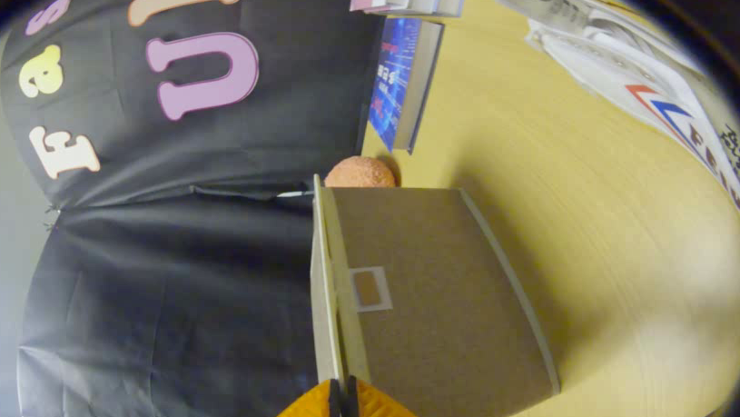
- Which is closer to where the photo was taken from, the black cloth wall at pixel (172, 292) or the blue book at pixel (400, 84)?
- The blue book.
- Which of the two, pixel (288, 65) or the orange ball at pixel (360, 172), is further from the camera?
- Pixel (288, 65).
- Distance of pixel (395, 122) from the lens? I need it in centimetres.
- 46.6cm.
- What distance is there between the orange ball at pixel (360, 172) and the black cloth wall at pixel (172, 292)? I need it in centimetres.
- 63.1cm.
- What's the depth of pixel (184, 69) in this frame? I need it in centimetres.
- 63.7cm.
